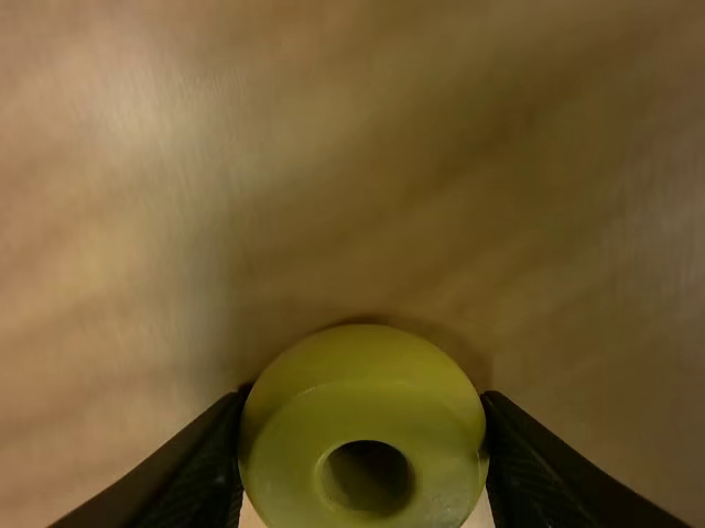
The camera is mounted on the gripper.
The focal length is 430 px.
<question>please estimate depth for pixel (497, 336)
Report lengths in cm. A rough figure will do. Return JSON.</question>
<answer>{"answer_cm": 9}</answer>
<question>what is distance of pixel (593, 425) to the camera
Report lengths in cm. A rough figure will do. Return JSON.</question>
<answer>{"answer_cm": 10}</answer>
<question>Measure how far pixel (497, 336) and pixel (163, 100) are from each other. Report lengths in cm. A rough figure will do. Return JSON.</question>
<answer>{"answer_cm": 8}</answer>
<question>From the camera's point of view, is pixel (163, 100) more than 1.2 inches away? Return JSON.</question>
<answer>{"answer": true}</answer>
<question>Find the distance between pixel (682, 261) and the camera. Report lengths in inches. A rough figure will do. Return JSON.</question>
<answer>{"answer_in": 3}</answer>
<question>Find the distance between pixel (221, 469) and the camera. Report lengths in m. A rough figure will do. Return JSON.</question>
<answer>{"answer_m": 0.08}</answer>
